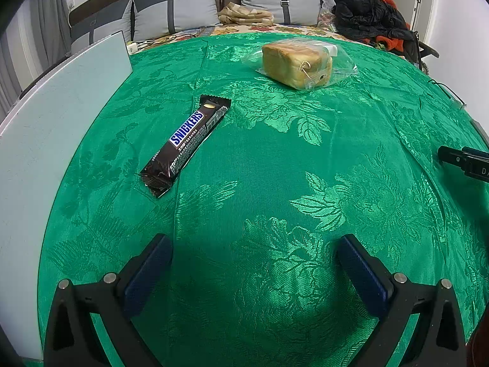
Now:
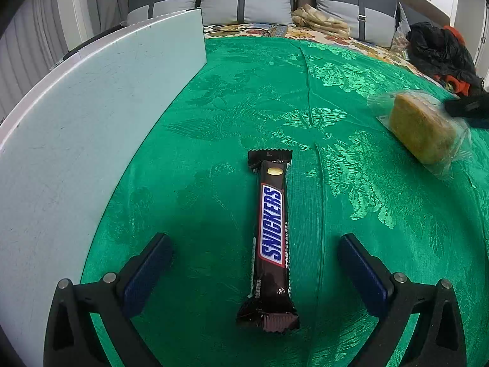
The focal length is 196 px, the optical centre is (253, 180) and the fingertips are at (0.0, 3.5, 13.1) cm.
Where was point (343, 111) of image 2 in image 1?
[225, 74]
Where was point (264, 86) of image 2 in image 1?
[169, 75]
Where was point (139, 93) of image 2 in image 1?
[83, 97]
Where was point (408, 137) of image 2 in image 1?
[277, 73]
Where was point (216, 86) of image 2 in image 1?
[136, 85]
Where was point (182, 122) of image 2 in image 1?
[112, 111]
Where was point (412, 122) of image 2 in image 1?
[276, 60]
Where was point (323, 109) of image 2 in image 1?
[208, 77]
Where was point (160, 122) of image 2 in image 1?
[99, 115]
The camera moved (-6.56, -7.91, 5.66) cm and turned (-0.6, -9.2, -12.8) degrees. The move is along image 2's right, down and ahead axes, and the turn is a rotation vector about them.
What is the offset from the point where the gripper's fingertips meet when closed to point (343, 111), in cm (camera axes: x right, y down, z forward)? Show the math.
Match in image 1: (225, 74)
Lens distortion: too large to triangulate
Depth: about 19.2 cm
Right of the camera: about 10.0 cm
Down from the camera: about -7.6 cm
From the fingertips = (right, down, depth) - fingertips = (10.0, -7.6, 19.2) - (0.0, 3.5, 13.1) = (10.0, -11.1, 6.1) cm
Between the fingers? no
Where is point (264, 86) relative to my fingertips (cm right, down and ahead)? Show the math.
Match in image 1: (169, 75)
Lens distortion: too large to triangulate
Depth: about 21.9 cm
Right of the camera: about 1.3 cm
Down from the camera: about -11.3 cm
From the fingertips = (right, down, depth) - fingertips = (1.3, -11.3, 21.9) - (0.0, 3.5, 13.1) = (1.3, -14.8, 8.8) cm
Between the fingers? no
